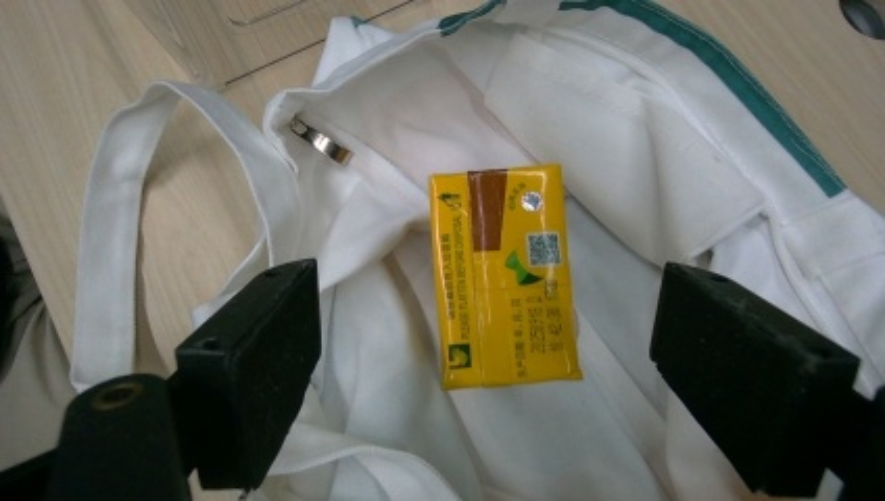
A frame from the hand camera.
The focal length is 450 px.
Question: Can you see whether the bag located at x=587, y=86 or the yellow carton is farther from the camera?
Answer: The bag

Question: Tell me how long the yellow carton is, end to end.
Answer: 0.061 m

Question: what's the real distance the bag located at x=587, y=86 to the yellow carton located at x=495, y=207
Answer: 0.121 m

Question: is the yellow carton thinner than 0.02 m across
Answer: No

